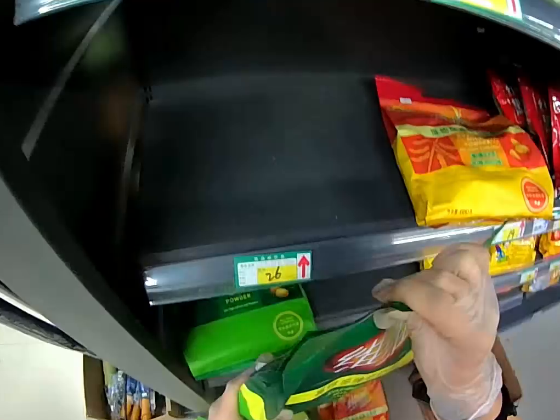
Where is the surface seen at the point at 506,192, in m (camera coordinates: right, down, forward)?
(0.300, -0.030, 0.377)

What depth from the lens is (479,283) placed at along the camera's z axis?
0.173m

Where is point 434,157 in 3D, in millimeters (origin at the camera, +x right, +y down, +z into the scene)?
(210, -76, 426)

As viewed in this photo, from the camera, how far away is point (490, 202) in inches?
14.76

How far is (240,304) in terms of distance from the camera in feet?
1.884

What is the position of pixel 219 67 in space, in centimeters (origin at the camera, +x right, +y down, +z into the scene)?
(-10.7, -25.5, 55.8)

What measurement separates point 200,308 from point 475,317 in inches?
19.94

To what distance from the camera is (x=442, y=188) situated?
39.0 cm

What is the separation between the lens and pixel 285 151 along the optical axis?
0.499m

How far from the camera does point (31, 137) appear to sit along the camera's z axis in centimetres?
25.5

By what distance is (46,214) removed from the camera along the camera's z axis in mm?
469

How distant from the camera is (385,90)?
1.902 feet

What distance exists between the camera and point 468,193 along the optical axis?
15.08 inches
